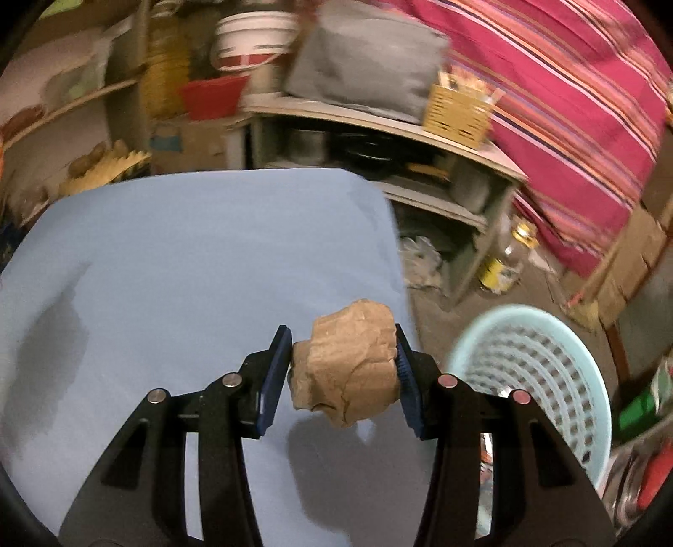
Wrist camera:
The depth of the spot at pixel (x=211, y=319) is 8.1 inches.
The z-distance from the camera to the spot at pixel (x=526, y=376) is 10.4 inches.
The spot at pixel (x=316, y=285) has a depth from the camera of 9.7 inches.
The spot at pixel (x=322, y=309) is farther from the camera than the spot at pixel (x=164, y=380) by 2.8 inches.
